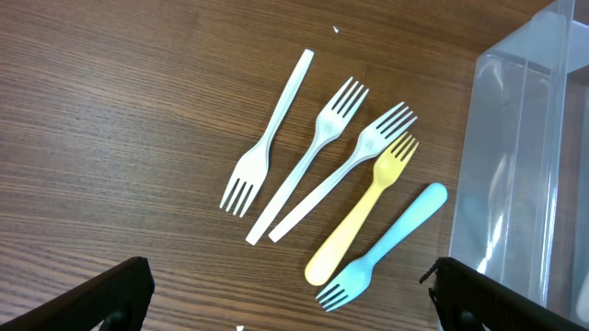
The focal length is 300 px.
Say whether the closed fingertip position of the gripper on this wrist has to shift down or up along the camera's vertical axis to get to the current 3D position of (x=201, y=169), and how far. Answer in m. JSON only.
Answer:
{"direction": "up", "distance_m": 0.031}

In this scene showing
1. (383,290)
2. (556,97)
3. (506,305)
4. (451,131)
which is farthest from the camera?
(451,131)

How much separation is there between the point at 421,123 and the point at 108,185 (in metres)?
0.286

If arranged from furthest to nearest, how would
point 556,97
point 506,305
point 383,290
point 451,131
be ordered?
1. point 451,131
2. point 383,290
3. point 556,97
4. point 506,305

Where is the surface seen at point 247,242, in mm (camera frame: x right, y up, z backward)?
(-40, -63, -249)

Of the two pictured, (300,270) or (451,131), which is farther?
(451,131)

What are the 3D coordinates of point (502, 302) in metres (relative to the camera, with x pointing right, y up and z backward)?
(0.046, -0.030, -0.066)

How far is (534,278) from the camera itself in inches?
7.71

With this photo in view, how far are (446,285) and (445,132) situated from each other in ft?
0.799

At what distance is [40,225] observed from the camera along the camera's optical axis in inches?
8.83

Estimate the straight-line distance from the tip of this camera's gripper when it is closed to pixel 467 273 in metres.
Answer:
0.050

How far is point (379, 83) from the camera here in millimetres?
291

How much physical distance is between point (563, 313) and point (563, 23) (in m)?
0.271

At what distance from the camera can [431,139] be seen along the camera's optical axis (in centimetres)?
29.3

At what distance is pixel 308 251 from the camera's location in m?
0.257

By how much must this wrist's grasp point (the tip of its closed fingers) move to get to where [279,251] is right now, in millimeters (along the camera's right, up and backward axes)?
(-12, -38, -158)

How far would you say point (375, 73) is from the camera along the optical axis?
0.292 meters

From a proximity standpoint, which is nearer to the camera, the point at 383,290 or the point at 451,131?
the point at 383,290

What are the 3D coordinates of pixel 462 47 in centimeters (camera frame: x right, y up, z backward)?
(17.8, 12.7, -31.4)

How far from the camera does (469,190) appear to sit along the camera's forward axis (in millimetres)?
285

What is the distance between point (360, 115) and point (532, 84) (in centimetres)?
13.8

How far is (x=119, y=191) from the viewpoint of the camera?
23.7 cm

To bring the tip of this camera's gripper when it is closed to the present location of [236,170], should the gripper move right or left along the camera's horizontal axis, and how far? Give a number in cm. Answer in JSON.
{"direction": "left", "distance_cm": 4.8}

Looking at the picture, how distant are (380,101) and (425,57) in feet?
0.239

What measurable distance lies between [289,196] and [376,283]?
0.361ft

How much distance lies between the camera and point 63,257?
8.82 inches

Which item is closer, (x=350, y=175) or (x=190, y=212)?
(x=190, y=212)
